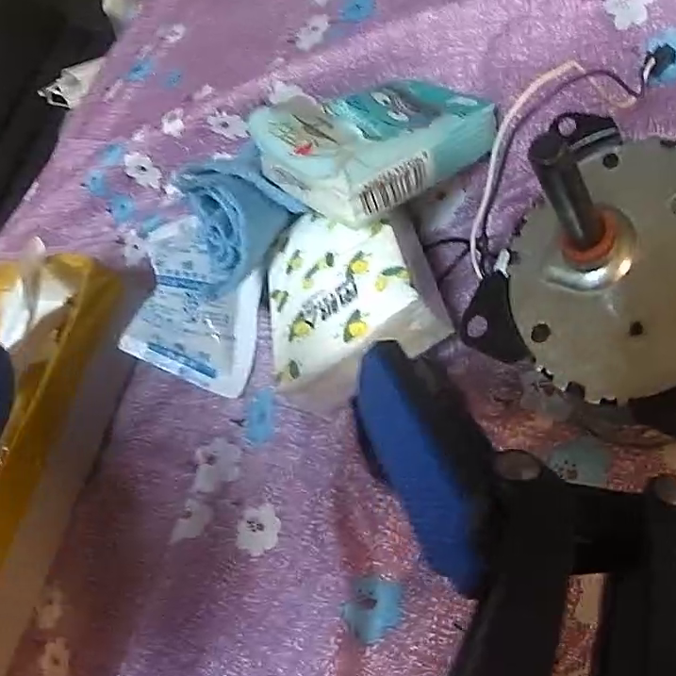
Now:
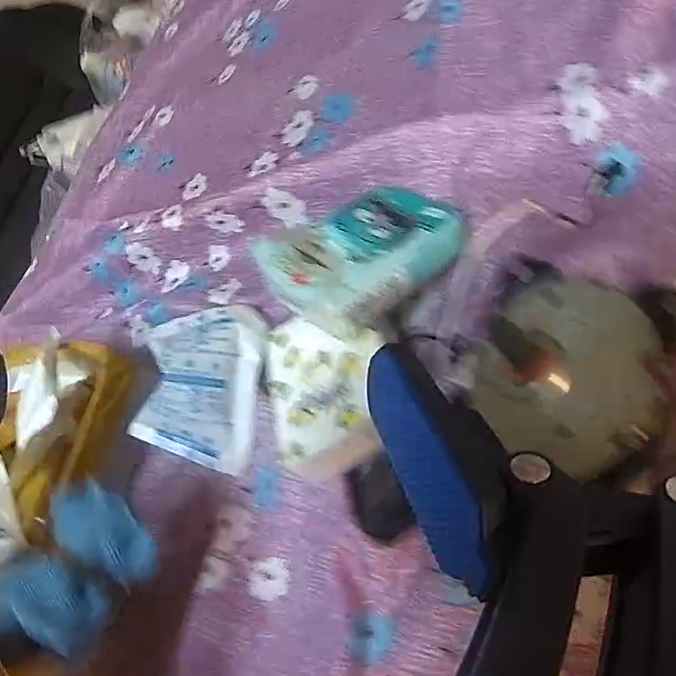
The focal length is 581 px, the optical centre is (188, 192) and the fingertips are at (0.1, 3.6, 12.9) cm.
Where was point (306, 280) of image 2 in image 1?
[313, 152]
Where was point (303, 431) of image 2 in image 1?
[304, 347]
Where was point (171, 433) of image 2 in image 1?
[163, 347]
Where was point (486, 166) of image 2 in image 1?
[520, 53]
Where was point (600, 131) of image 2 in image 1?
[648, 15]
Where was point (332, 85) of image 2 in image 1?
out of view
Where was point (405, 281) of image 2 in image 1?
[429, 167]
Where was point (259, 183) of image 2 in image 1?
[267, 77]
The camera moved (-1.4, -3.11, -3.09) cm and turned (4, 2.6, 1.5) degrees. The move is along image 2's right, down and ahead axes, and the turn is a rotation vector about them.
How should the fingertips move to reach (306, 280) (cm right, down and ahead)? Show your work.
In image 1: (313, 152)
Lens distortion: small
Corrected for the turn = (313, 152) rotated by (-4, -2.6, -1.5) degrees = (285, 190)
Parallax in y = 190 - 280 = -90 px
Pixels from centre = 190 - 192 = -2 px
Depth = (focal length * move down - pixels from centre * move ahead) / parallax = (581 * (-3.11) - (-2) * (-3.09)) / (-90) = (-1806.91 - 6.18) / (-90) = -1813.09 / (-90) = 20.1 cm
Right of the camera = (x - centre x) * depth / focal length = (306 - 188) * 20.1 / 581 = 4.1 cm
Down from the camera = (y - centre y) * depth / focal length = (280 - 192) * 20.1 / 581 = 3.0 cm
Offset = (right, down, depth) - fingertips = (4.1, 3.0, 20.1) - (0.1, 3.6, 12.9) = (4.0, -0.6, 7.2) cm
Would the fingertips close on that exact spot? no
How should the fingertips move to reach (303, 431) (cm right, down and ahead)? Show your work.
In image 1: (304, 347)
Lens distortion: too large to triangulate
Depth: about 19.9 cm
Right of the camera: about 4.3 cm
Down from the camera: about 8.8 cm
Offset = (right, down, depth) - fingertips = (4.3, 8.8, 19.9) - (0.1, 3.6, 12.9) = (4.2, 5.2, 7.0) cm
Would the fingertips close on that exact spot? no
